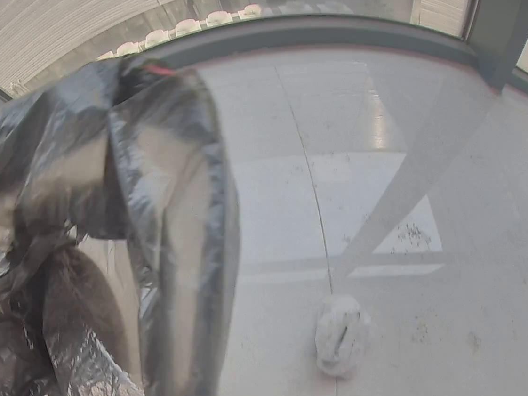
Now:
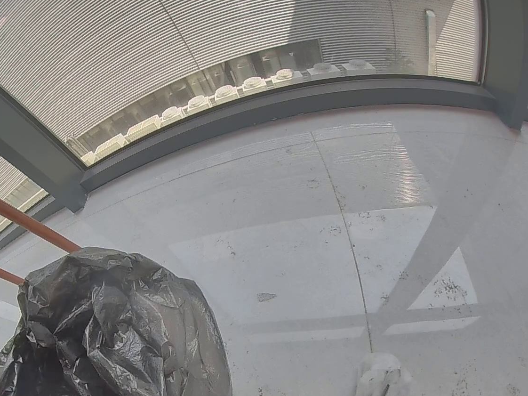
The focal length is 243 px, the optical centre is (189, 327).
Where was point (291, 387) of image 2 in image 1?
[251, 329]
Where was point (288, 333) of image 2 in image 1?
[247, 275]
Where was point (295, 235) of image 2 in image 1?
[255, 174]
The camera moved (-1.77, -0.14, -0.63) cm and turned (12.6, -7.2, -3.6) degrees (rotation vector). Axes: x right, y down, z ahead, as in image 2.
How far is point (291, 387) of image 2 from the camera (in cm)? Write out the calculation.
Match in image 1: (251, 329)
Lens distortion: too large to triangulate
Depth by eye ~ 34.7 cm
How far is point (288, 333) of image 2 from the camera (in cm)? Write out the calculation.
Match in image 1: (247, 275)
Lens distortion: small
With the camera's turn undone = (247, 275) rotated by (-12.6, 7.2, 3.6) degrees = (280, 333)
Shift in x = 280 - 288 = -8 px, too small to triangulate
Depth by eye ~ 37.2 cm
